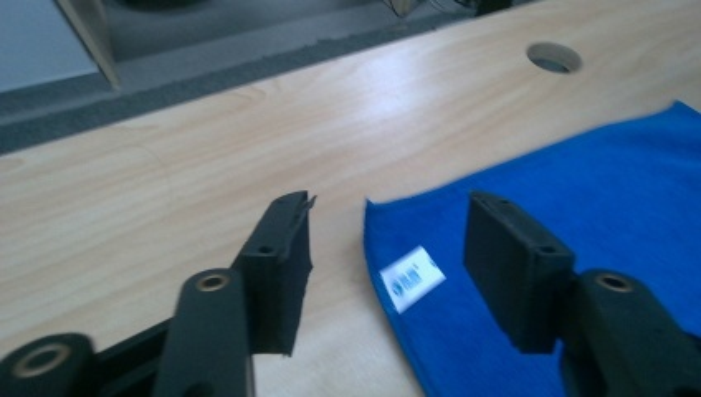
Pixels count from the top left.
straight-line distance the small white label @ 410,277 to the cloth @ 579,215: 12 cm
the cloth @ 579,215 z distance from camera: 22 cm
depth to the small white label @ 410,277: 19 cm
camera range gap point 498,48 over point 627,162: 8 cm
line length point 498,48 to point 278,348: 34 cm
